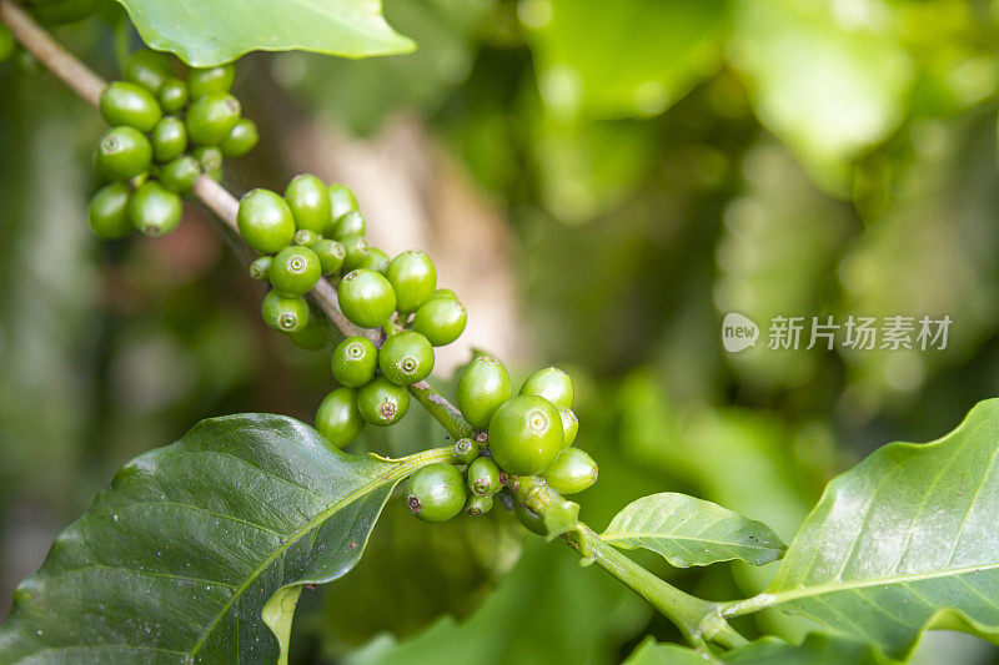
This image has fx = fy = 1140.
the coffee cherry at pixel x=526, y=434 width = 1.4 cm.
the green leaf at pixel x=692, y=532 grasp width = 1.3 cm.
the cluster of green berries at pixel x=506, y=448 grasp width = 3.5 cm.
